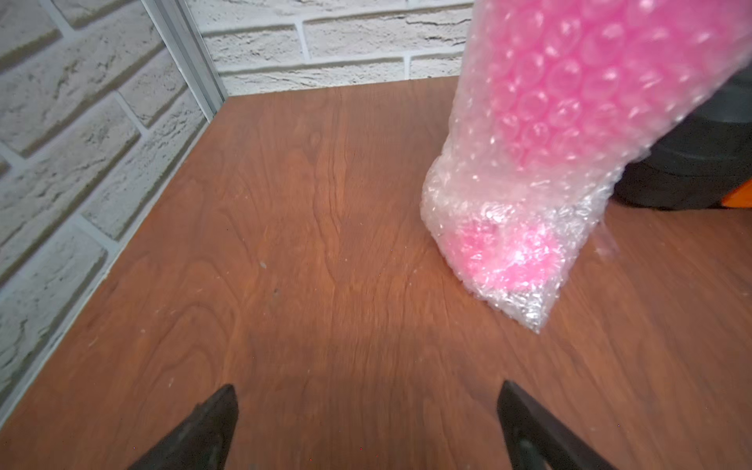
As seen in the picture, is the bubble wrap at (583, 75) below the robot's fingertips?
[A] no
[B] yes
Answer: [A] no
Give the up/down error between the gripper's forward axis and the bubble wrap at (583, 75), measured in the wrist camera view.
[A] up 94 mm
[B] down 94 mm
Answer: [A] up 94 mm
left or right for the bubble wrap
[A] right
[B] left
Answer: [A] right
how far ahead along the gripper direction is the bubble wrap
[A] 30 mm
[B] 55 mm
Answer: [A] 30 mm
